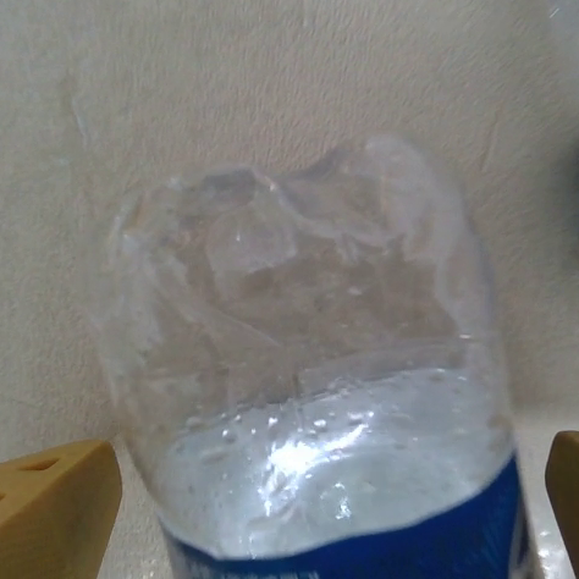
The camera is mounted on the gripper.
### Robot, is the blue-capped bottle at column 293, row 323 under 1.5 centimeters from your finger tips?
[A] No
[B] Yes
A

